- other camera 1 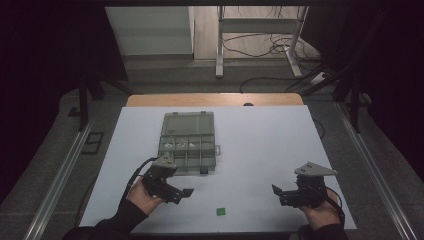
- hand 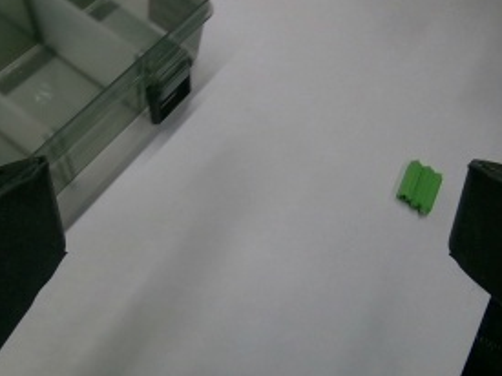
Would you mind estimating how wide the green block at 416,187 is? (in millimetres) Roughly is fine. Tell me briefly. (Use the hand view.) Best guess: 20 mm.
